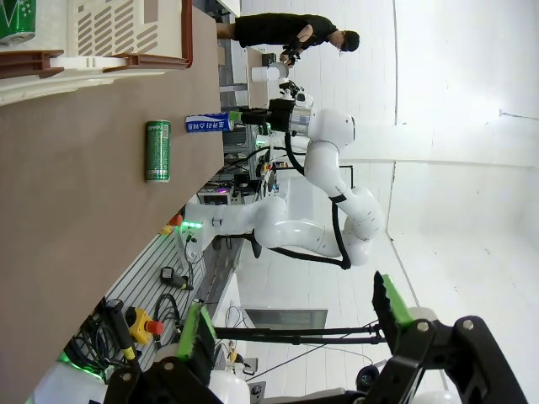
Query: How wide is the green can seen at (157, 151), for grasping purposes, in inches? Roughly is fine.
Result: About 2 inches
